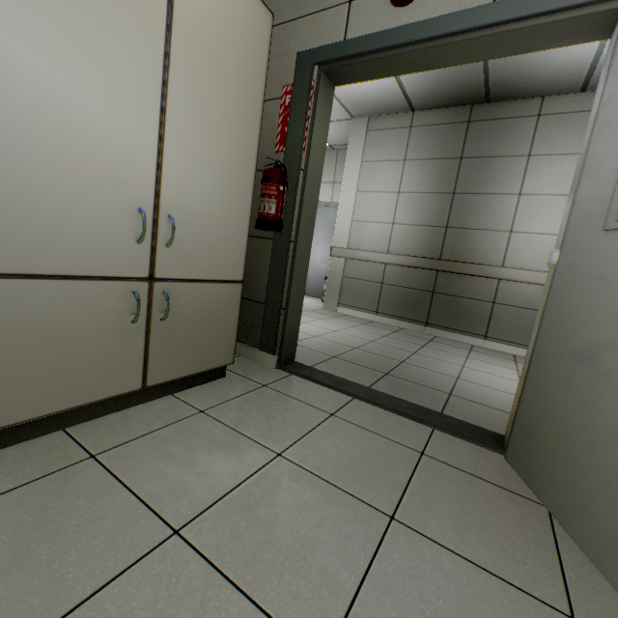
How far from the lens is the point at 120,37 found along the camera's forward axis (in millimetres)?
1126

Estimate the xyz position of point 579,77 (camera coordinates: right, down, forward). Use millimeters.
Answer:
(3042, -2598, 3471)

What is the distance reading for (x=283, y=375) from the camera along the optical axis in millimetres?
2236

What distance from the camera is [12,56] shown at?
912mm

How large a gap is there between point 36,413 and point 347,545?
1195 millimetres

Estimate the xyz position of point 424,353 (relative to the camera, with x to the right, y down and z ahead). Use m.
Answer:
(1.30, 0.51, 3.48)

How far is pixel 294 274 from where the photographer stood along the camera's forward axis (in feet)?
7.38

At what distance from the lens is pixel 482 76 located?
370 cm

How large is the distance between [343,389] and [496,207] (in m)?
3.75

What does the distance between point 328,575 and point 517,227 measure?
15.3 ft

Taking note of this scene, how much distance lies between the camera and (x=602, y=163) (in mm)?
1206

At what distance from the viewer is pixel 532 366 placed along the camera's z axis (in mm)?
1416

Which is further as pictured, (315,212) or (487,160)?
(487,160)

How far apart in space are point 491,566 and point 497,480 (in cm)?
52

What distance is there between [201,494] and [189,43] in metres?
1.82

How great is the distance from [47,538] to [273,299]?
168cm

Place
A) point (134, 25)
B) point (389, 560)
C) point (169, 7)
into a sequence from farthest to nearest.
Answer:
point (169, 7), point (134, 25), point (389, 560)

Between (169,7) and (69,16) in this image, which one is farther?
(169,7)

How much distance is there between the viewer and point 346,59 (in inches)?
75.7

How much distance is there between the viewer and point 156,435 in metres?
1.34

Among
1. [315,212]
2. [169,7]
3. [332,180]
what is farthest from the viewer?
[332,180]

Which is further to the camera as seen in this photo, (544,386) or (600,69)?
(600,69)

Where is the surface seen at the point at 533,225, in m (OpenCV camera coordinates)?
(2.94, -1.09, 4.05)
